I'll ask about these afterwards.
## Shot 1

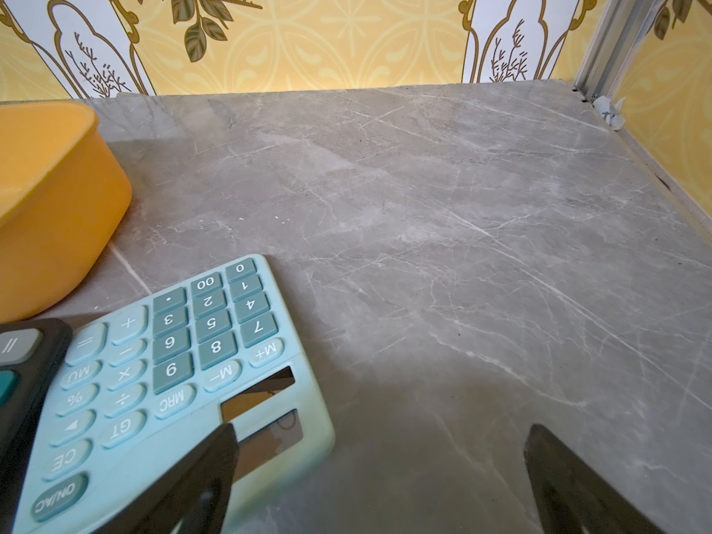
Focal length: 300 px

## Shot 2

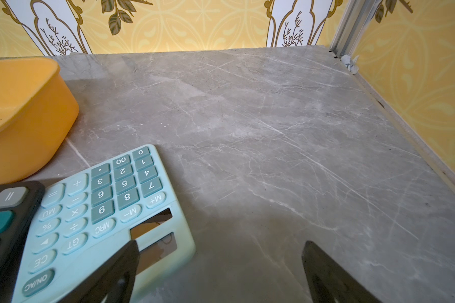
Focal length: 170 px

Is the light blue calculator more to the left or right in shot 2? left
